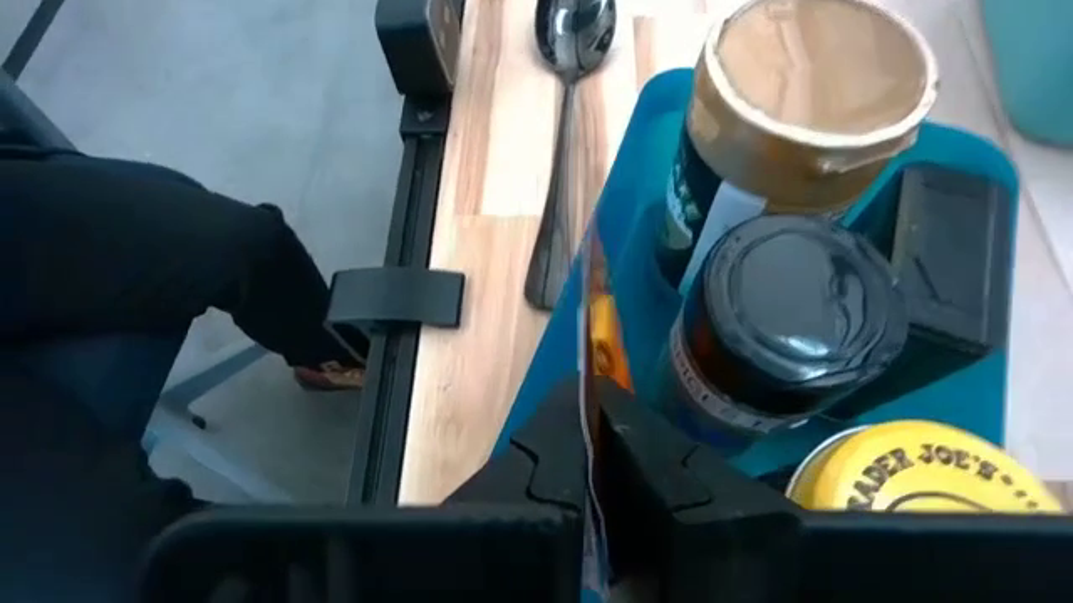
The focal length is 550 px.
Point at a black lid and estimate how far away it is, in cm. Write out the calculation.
Pixel: (807, 307)
Endpoints: (706, 303), (902, 303)
Apparent span = 902 - 706 = 196 px
Physical span ≈ 4.2 cm
Distance from the camera = focal length * physical span / apparent span = 550 * 4.2 / 196 = 11.8 cm
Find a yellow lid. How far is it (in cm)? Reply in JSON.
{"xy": [902, 466], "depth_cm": 10.0}
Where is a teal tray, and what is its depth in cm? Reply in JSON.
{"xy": [963, 401], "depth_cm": 15.6}
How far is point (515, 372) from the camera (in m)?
0.23
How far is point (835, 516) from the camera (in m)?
0.04
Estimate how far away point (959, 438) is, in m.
0.10
